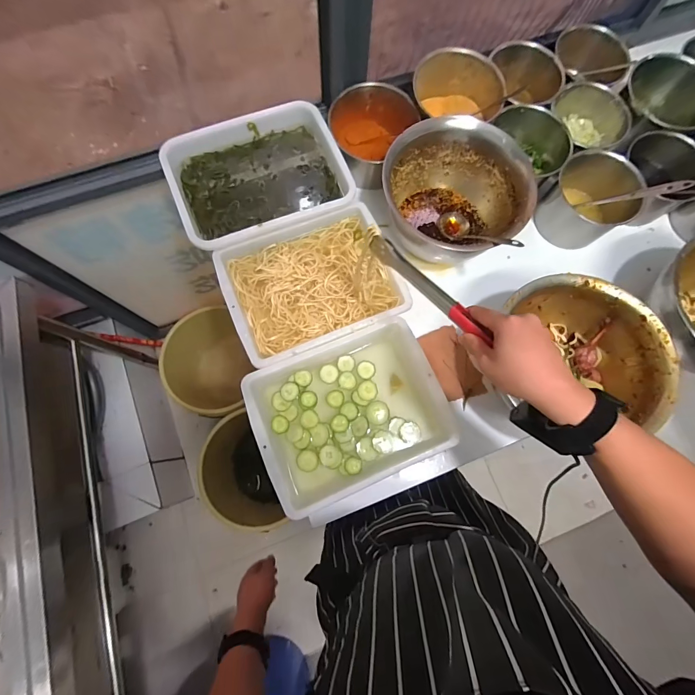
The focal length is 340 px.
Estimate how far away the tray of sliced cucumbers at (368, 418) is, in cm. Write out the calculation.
Endpoints: (260, 453), (437, 380)
Actual size ≈ 34.5 cm
Size in the image = √((437 − 260)² + (453 − 380)²) = 191 px
Depth = focal length × actual size ÷ size in the image = 340 × 34.5 ÷ 191 = 61.4 cm
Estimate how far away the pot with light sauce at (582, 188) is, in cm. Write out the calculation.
Endpoints: (627, 159), (549, 243)
Actual size ≈ 24.4 cm
Size in the image = √((627 − 549)² + (243 − 159)²) = 115 px
Depth = focal length × actual size ÷ size in the image = 340 × 24.4 ÷ 115 = 72.1 cm
